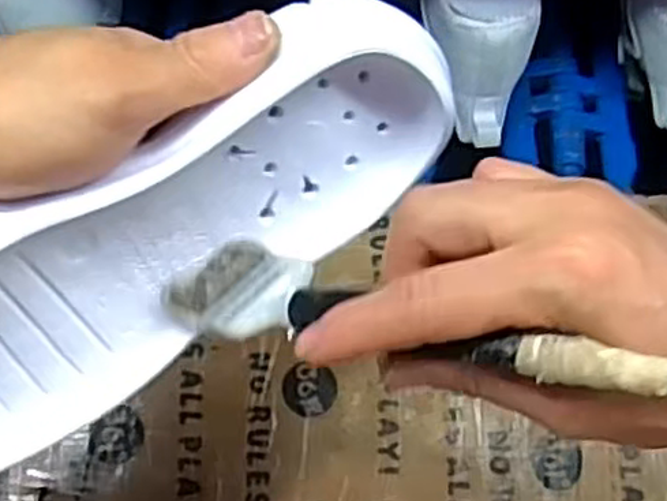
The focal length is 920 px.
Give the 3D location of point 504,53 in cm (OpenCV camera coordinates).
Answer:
(10.7, -12.3, 58.0)

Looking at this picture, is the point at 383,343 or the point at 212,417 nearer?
the point at 383,343

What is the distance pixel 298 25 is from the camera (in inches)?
12.49

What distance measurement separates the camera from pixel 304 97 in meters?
0.328

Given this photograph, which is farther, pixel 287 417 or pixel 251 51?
pixel 287 417

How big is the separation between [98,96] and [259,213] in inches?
3.34

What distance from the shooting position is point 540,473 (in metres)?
0.530

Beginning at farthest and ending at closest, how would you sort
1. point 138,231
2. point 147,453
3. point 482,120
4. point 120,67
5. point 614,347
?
point 482,120 → point 147,453 → point 138,231 → point 120,67 → point 614,347

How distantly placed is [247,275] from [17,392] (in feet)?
0.299

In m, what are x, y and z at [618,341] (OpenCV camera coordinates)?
(0.079, 0.026, 0.254)

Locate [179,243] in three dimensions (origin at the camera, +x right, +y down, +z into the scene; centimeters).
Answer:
(-5.6, -0.2, 33.2)

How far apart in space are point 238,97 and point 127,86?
0.039 m

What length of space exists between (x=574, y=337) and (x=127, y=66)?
0.514 ft

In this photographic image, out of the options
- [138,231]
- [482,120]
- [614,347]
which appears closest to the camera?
[614,347]

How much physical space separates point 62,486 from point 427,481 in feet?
0.681

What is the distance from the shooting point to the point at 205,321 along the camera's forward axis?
1.066 ft

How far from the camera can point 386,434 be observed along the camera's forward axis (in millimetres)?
533

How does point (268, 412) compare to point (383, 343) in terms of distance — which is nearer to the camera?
point (383, 343)

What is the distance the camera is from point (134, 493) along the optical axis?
0.512 metres

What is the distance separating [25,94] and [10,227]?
44 mm

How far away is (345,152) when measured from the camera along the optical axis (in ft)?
1.132

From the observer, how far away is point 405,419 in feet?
1.755

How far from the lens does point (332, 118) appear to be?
1.104 feet
